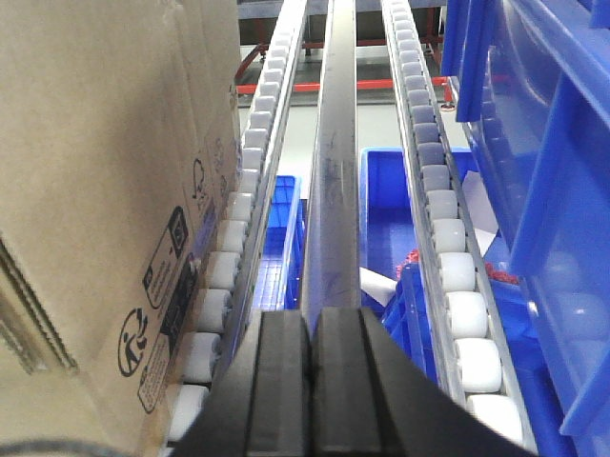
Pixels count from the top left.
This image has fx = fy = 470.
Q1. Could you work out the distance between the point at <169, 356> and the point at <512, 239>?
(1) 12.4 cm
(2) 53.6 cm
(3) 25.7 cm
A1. 3

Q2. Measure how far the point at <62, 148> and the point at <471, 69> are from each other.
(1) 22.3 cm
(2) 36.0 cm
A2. 2

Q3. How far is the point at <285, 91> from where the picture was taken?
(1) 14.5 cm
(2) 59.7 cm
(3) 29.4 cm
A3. 2

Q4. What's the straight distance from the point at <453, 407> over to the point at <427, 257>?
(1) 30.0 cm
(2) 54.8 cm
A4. 1

